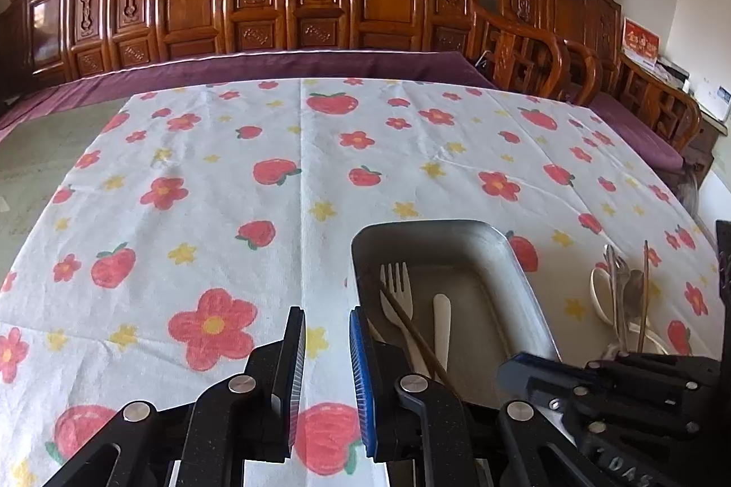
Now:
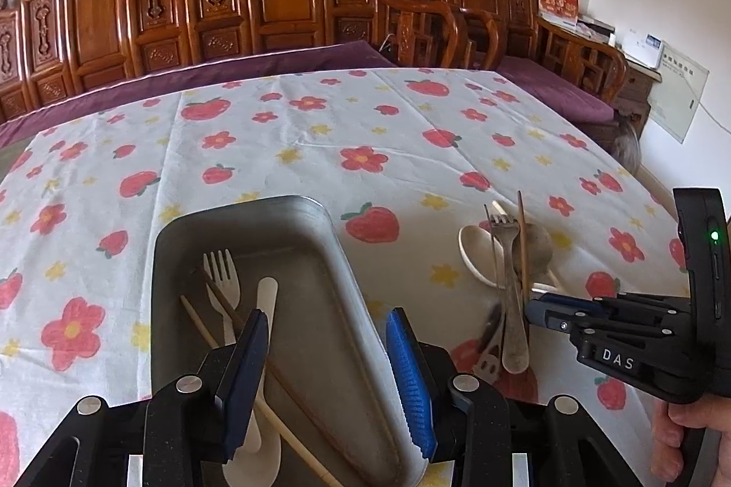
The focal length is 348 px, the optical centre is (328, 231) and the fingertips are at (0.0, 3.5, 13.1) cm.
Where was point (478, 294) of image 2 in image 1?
[597, 330]
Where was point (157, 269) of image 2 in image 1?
[357, 278]
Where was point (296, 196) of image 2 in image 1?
[480, 222]
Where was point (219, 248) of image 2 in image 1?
[396, 260]
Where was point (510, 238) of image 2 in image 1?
[623, 283]
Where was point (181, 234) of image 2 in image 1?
[370, 242]
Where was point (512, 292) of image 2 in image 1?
[622, 332]
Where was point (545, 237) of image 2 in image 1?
[645, 285]
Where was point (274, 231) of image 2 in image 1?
[446, 249]
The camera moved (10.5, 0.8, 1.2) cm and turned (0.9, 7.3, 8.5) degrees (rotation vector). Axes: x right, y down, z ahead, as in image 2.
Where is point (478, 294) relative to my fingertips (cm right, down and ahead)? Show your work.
Match in image 1: (597, 330)
Lens distortion: too large to triangulate
Depth: about 25.4 cm
Right of the camera: about 11.8 cm
Down from the camera: about 5.0 cm
Offset = (right, down, depth) - fingertips = (11.8, 5.0, 25.4) - (0.0, 3.5, 13.1) = (11.8, 1.5, 12.3) cm
Is that point where the fingertips would close? no
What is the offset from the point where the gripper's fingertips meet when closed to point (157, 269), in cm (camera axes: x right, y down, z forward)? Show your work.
Match in image 1: (357, 278)
Lens distortion: too large to triangulate
Depth: about 20.6 cm
Right of the camera: about -11.1 cm
Down from the camera: about 2.5 cm
Offset = (right, down, depth) - fingertips = (-11.1, 2.5, 20.6) - (0.0, 3.5, 13.1) = (-11.1, -1.0, 7.5) cm
Is that point where the fingertips would close? no
